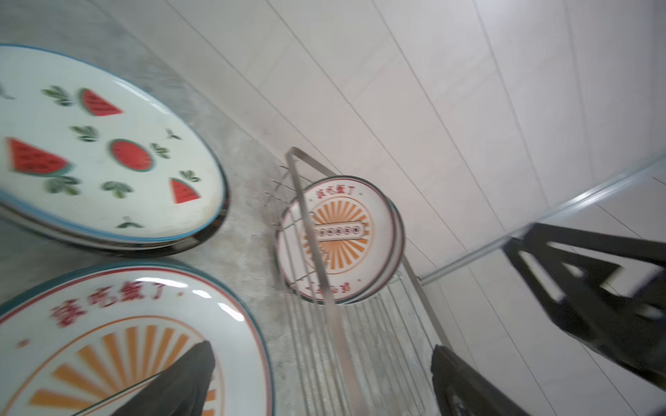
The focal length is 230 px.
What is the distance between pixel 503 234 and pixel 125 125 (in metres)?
1.048

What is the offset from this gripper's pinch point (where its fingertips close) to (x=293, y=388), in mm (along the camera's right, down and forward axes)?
(-32, 134, 182)

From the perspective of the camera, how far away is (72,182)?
0.190 metres

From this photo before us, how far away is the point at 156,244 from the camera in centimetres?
21.0

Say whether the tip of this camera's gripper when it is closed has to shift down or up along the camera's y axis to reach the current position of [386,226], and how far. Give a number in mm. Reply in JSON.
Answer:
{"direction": "up", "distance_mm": 45}

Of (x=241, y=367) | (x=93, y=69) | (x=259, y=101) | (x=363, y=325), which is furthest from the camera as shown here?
(x=259, y=101)

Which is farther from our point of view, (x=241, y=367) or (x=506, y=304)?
(x=506, y=304)

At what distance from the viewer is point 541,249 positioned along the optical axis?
0.529 ft

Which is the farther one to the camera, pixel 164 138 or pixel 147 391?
pixel 164 138

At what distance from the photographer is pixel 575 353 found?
591 mm

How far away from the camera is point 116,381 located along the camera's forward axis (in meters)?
0.161

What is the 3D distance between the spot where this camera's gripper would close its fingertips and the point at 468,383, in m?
0.052

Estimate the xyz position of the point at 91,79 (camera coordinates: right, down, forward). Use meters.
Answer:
(-0.246, -0.144, 0.249)

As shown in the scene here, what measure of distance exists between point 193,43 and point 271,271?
1.399 feet

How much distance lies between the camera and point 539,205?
74.4cm

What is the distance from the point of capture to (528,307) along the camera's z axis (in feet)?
2.281

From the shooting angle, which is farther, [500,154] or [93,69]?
[500,154]

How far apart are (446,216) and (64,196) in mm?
841

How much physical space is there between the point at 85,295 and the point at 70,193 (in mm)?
79

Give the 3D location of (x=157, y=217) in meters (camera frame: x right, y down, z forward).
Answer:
(-0.161, -0.005, 0.228)

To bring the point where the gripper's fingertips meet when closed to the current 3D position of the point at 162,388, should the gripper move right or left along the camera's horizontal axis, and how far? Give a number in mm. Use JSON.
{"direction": "left", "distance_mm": 45}

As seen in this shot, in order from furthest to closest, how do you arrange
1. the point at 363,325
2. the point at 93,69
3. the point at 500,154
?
the point at 500,154 > the point at 363,325 > the point at 93,69

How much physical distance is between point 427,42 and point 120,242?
1.873 ft

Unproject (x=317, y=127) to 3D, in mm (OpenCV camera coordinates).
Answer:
(-11, -210, 551)

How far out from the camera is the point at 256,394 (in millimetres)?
211

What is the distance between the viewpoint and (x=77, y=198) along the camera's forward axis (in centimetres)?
18.5

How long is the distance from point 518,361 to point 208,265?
855 mm
